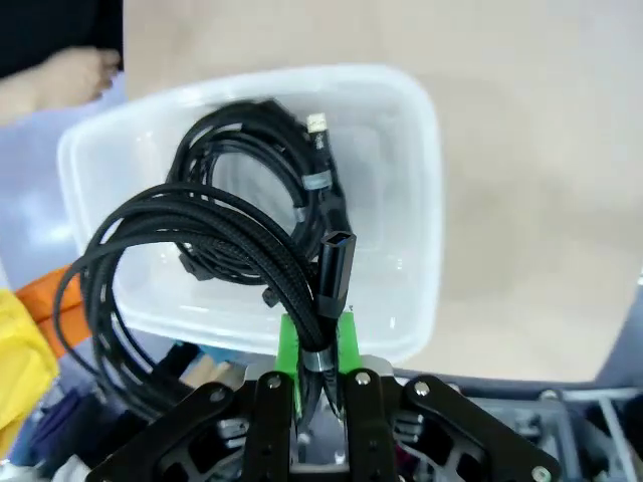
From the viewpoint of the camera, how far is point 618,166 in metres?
0.26

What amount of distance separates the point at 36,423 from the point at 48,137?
8.078ft

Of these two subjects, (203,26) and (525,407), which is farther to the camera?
(525,407)

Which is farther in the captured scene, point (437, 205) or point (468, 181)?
point (468, 181)

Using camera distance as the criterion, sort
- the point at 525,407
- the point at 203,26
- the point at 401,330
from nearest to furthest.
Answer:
the point at 401,330 → the point at 203,26 → the point at 525,407

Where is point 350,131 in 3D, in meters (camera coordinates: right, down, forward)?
(0.026, -0.103, 0.311)

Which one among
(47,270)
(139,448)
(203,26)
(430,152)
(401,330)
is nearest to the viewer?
(139,448)

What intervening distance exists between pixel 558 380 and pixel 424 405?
15.69 inches

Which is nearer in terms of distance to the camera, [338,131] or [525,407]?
[338,131]

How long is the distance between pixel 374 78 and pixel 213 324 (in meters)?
0.25

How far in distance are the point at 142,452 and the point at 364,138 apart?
0.29m

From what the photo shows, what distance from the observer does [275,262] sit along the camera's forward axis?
0.13 meters

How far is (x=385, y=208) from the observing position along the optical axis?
33.3 centimetres

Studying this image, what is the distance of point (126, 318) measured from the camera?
13.37 inches

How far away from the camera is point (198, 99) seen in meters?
0.23

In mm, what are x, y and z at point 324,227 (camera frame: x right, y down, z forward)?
(3, -16, 286)

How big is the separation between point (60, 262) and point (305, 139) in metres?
2.36

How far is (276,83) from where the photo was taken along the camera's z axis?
0.21 m

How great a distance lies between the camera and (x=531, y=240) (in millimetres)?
312

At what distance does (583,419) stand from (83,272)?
194.5cm

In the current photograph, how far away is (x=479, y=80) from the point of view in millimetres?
270

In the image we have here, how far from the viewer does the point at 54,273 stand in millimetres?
1138

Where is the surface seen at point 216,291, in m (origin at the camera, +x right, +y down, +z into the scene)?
(-0.112, 0.048, 0.381)
